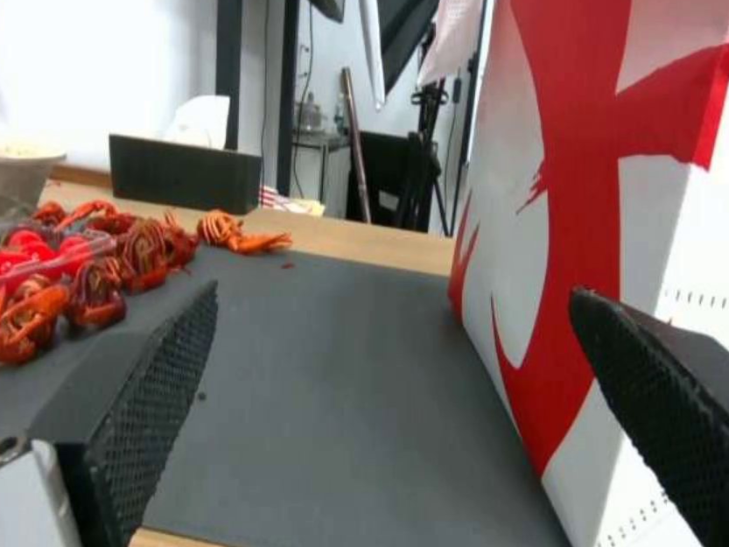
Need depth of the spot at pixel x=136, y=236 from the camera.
15.9 in.
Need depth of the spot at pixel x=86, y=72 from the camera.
29.1 in.
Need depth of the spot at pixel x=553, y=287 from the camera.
8.5 in.
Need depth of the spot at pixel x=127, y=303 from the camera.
13.9 in.
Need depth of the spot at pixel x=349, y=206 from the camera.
111.8 in.
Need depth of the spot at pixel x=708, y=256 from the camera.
5.9 in.
